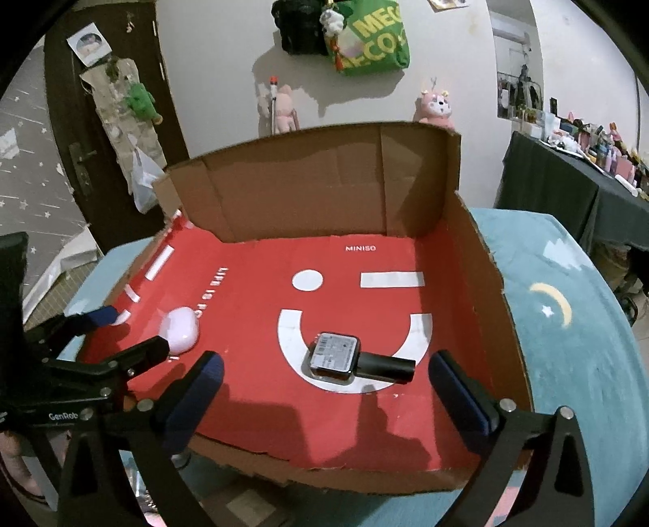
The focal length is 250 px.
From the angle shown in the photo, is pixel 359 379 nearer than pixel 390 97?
Yes

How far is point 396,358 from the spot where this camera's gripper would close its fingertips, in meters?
0.065

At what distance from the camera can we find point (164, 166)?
1042mm

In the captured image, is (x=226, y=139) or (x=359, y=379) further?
(x=226, y=139)

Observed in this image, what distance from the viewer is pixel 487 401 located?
63 mm

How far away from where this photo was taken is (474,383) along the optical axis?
0.244ft

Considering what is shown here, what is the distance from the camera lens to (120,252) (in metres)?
0.438

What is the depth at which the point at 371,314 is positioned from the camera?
0.723ft

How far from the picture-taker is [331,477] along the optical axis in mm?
107

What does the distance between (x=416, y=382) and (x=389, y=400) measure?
0.082 ft

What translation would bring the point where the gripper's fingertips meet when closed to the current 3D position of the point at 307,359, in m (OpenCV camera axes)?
(-0.015, 0.026, 0.065)

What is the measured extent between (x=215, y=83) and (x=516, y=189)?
1651 mm

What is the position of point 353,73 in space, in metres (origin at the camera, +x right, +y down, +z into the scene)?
(0.117, -0.878, 0.770)

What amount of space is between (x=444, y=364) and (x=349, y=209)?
0.225 m

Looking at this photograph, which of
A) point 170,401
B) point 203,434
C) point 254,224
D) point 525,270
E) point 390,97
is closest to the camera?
point 170,401

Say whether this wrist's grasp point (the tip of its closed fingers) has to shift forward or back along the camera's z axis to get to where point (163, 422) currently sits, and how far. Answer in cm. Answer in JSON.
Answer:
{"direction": "back", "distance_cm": 7.3}

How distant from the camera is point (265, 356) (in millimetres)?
201

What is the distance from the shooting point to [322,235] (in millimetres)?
312

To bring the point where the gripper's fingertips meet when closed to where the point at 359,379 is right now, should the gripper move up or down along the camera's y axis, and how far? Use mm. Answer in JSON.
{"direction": "down", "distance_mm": 37}

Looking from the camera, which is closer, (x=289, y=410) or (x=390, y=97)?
(x=289, y=410)

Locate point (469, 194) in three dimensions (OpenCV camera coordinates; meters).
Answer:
(0.781, -0.472, 1.131)

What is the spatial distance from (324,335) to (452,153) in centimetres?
20.5

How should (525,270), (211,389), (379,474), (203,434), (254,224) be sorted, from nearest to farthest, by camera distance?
1. (211,389)
2. (379,474)
3. (203,434)
4. (525,270)
5. (254,224)

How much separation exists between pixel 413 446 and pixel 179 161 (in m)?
1.627

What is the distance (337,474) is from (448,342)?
5.08 inches

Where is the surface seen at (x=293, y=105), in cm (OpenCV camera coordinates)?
(-15.8, -86.4, 98.8)

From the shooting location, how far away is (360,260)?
27.5 centimetres
